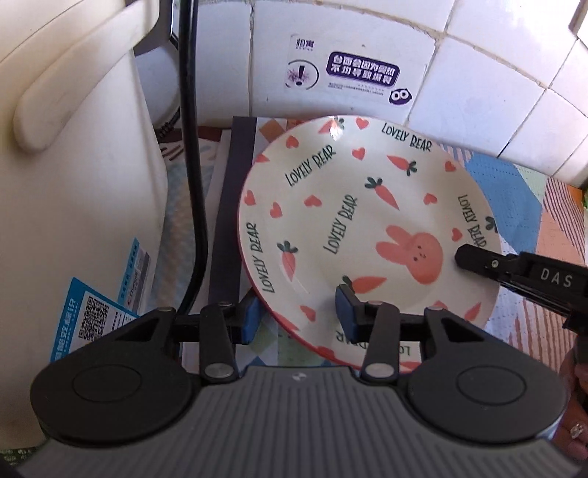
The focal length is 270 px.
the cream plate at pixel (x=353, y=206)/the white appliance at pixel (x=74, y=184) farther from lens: cream plate
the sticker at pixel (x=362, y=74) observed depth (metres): 0.207
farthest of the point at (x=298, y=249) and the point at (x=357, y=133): point at (x=357, y=133)
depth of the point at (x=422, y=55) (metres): 0.182
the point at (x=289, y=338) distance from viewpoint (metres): 0.161
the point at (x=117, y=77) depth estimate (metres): 0.078
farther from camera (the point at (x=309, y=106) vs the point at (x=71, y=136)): point at (x=309, y=106)
